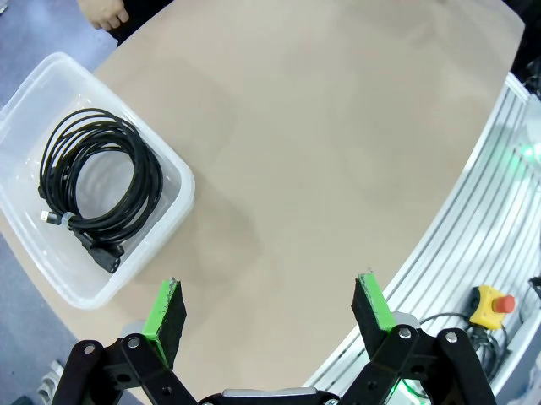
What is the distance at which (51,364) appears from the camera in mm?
1177

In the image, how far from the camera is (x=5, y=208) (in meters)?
0.291

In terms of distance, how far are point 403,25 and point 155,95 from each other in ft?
1.547

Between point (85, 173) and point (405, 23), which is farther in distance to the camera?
point (405, 23)

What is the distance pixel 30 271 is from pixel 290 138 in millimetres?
481

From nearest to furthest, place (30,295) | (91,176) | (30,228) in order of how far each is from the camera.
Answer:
1. (30,228)
2. (91,176)
3. (30,295)

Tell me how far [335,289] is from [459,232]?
1.197 ft

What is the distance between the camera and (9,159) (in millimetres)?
365

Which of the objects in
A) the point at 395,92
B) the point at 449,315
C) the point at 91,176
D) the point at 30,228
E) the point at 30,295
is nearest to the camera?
the point at 30,228

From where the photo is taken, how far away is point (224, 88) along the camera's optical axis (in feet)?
1.455

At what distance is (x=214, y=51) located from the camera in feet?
1.489

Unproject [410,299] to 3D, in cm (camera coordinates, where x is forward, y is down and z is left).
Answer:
(55.0, 18.3, -28.2)

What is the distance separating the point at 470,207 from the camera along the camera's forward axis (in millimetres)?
578

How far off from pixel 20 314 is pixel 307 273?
5.642 feet

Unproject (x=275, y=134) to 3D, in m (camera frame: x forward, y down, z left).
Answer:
(0.433, -0.106, -0.008)

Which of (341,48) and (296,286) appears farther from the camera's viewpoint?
(341,48)

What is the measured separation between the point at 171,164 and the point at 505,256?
725 mm

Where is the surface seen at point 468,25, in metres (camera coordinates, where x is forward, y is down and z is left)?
(0.484, -0.402, -0.439)

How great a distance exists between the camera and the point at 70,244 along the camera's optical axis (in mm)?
376

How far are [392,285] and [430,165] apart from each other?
0.251 metres

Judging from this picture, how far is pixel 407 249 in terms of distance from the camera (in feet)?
1.353

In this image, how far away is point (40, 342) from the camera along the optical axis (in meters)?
1.195

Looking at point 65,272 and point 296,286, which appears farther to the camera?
point 296,286
